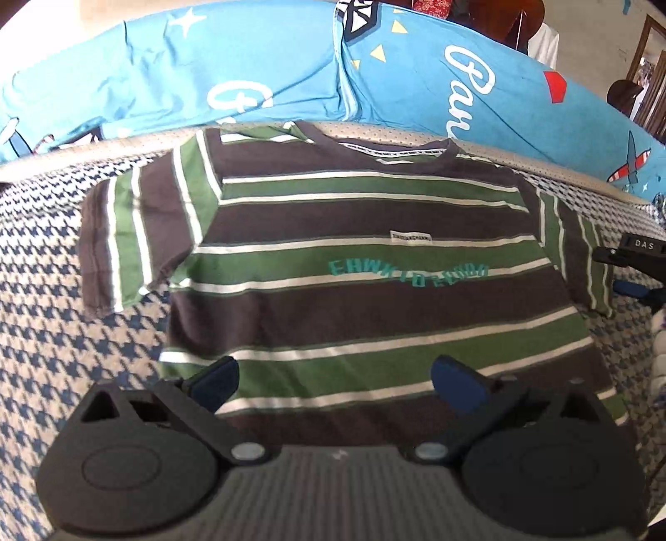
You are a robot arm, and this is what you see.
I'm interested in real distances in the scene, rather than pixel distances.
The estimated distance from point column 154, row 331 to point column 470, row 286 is 241 millimetres.
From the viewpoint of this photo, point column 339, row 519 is 42 millimetres away.
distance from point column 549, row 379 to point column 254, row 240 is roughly 254 millimetres
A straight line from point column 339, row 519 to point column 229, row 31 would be 416 millimetres long.
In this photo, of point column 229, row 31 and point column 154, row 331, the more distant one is point column 229, row 31.
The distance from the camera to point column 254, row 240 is 227 millimetres.
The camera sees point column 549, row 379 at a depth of 193 millimetres.
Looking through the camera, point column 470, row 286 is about 236 millimetres away.
